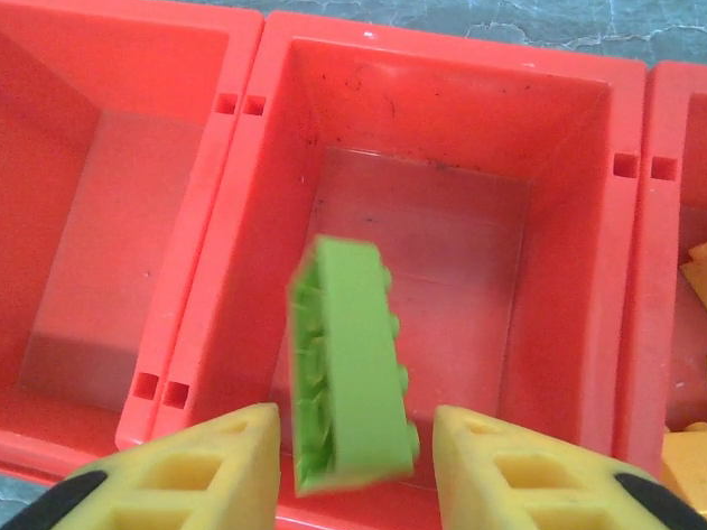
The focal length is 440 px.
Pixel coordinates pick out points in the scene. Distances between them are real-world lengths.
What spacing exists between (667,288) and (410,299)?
0.330 ft

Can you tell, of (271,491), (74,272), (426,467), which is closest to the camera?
(271,491)

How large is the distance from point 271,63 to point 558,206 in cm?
11.1

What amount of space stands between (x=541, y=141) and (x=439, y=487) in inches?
5.09

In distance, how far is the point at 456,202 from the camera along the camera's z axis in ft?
0.661

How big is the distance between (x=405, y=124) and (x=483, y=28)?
0.091 meters

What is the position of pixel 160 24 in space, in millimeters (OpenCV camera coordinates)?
(-64, -80, 144)

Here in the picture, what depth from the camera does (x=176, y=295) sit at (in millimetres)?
127

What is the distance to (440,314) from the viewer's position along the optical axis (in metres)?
0.194

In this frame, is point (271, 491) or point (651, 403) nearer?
point (271, 491)

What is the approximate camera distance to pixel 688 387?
0.592ft

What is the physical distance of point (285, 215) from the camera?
16.8 cm

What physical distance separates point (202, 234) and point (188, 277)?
0.013m

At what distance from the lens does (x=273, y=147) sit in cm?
14.3

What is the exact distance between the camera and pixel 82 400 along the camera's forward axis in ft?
0.664

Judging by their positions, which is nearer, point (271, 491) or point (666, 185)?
point (271, 491)

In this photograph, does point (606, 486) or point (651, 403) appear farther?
point (651, 403)

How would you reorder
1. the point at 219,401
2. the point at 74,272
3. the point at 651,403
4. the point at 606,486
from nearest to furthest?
the point at 606,486 < the point at 651,403 < the point at 219,401 < the point at 74,272

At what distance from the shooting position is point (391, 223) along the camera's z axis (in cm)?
20.3

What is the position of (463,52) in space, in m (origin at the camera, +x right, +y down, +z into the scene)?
(0.034, -0.065, 0.132)

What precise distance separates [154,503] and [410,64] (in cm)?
13.2

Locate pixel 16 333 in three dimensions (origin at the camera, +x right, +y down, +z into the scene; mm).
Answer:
(-155, 31, 202)

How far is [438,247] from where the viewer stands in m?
0.199
